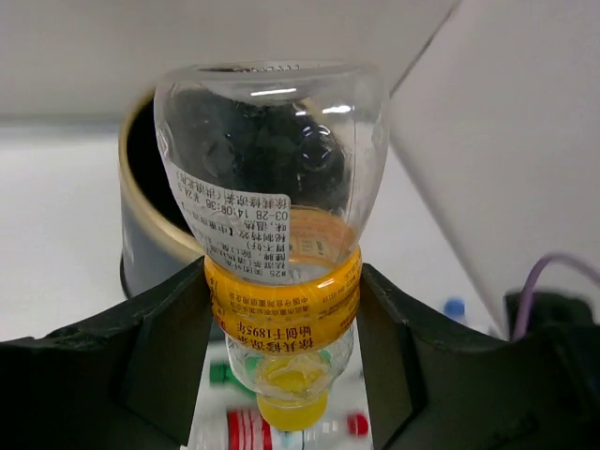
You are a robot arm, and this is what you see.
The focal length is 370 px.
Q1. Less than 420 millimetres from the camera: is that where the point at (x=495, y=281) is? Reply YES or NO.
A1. NO.

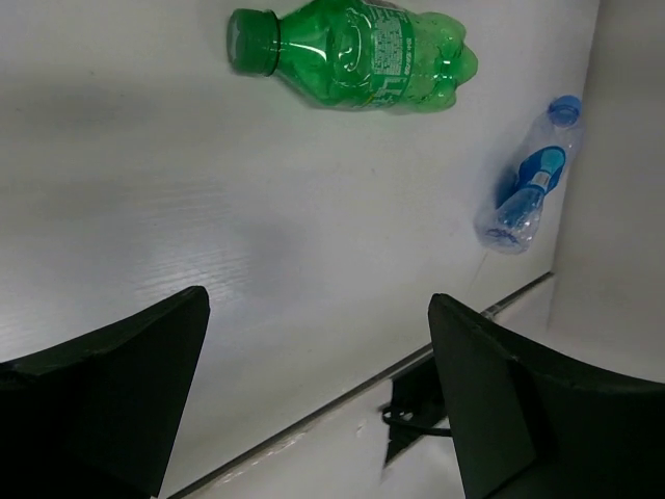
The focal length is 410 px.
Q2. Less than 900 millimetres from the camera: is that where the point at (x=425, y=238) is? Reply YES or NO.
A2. YES.

